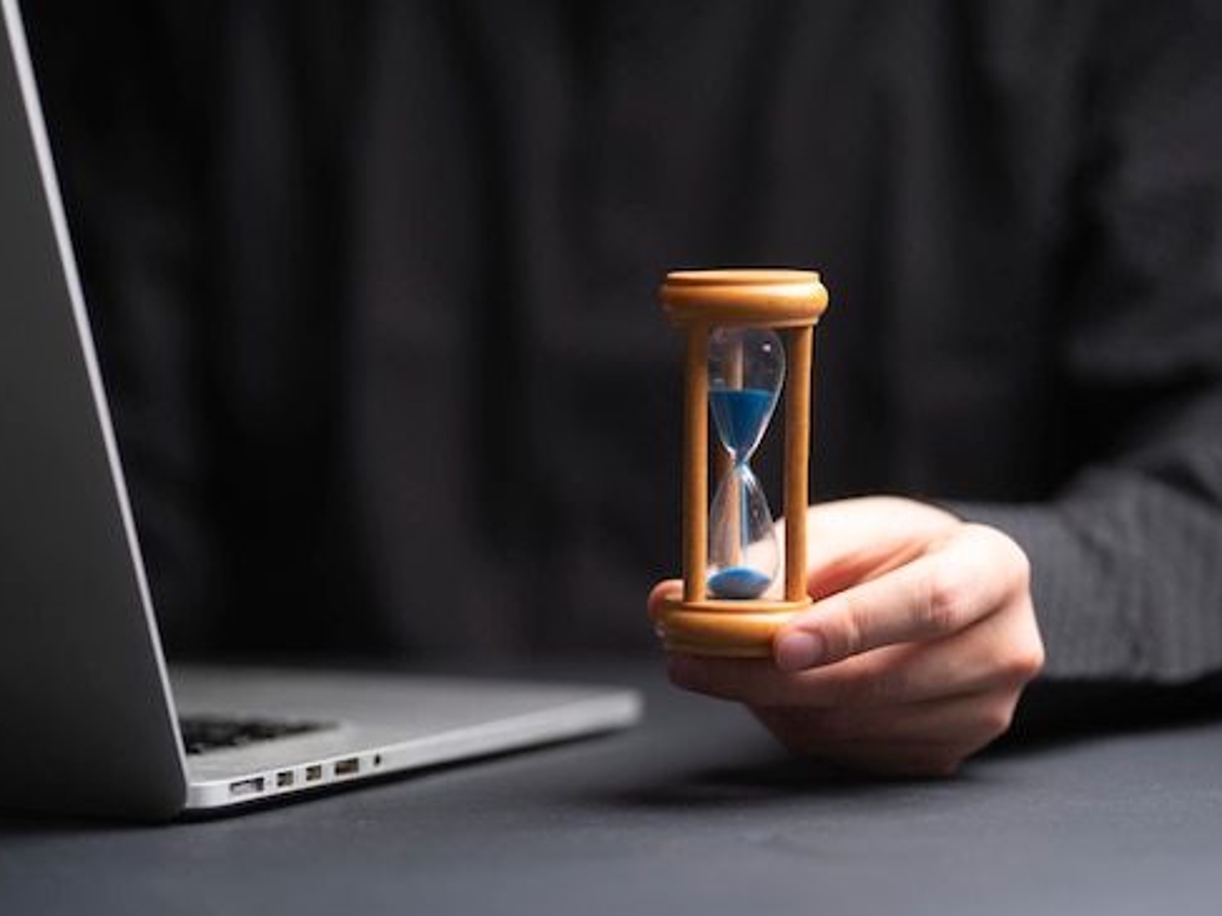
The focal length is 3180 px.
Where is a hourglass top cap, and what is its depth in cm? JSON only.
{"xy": [743, 297], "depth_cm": 85.8}
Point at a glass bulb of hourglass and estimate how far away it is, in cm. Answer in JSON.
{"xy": [738, 483], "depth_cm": 88.8}
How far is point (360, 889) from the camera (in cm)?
80.6
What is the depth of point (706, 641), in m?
0.870
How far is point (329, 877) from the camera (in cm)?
81.7
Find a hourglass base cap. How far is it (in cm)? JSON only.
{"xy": [723, 626], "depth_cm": 86.7}
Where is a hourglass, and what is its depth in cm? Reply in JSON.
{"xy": [741, 415], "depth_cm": 87.5}
